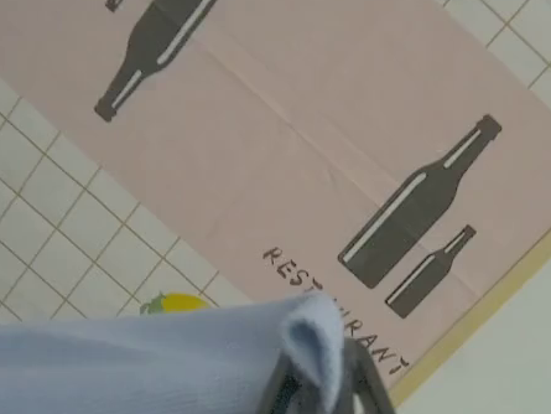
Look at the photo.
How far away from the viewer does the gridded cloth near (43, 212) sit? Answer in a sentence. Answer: The camera sees the gridded cloth near (43, 212) at a depth of 60.6 centimeters.
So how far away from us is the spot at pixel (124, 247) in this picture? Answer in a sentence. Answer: Along the camera's viewing axis, the spot at pixel (124, 247) is 59.4 centimeters out.
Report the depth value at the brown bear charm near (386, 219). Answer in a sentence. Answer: I'd need a view that shows the brown bear charm, and this one doesn't.
